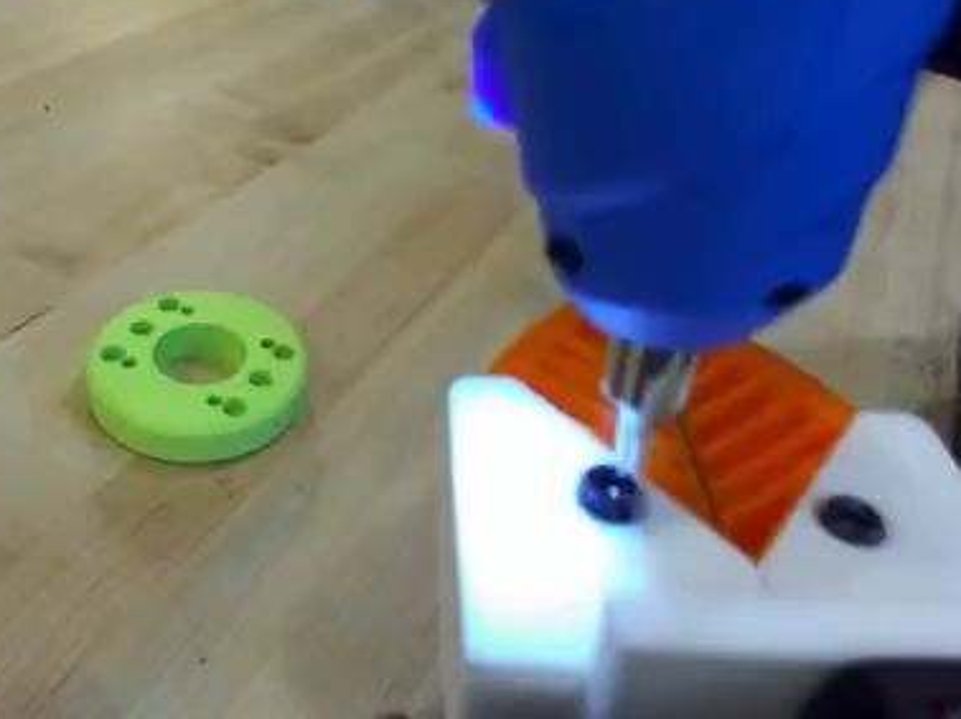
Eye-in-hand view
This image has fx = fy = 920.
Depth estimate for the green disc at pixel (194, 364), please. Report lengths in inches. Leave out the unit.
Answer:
15.7
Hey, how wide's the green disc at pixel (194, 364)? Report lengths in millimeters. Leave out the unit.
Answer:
84
